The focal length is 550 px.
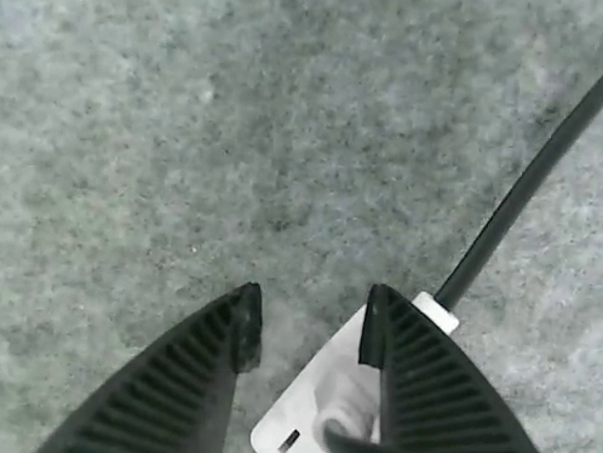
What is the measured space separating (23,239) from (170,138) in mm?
46

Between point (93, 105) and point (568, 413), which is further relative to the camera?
point (568, 413)

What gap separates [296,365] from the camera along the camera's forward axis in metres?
0.15

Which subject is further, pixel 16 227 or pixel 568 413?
pixel 568 413

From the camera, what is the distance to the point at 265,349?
0.498 ft

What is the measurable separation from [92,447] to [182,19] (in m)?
0.09

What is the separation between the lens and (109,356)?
0.15 meters

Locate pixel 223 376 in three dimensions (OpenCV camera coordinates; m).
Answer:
(-0.015, 0.028, 0.105)

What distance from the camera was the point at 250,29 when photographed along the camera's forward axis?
12.8 cm

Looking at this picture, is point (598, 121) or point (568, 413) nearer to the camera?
point (598, 121)

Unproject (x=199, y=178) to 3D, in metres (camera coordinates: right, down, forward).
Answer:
(-0.026, -0.012, 0.138)

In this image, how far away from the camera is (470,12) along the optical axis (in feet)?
0.42

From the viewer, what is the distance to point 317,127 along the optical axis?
0.14 meters

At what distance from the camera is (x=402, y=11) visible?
128 millimetres

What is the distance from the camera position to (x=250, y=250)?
0.14 m

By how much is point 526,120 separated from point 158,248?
0.10 metres

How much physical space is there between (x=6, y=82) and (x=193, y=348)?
0.08 m
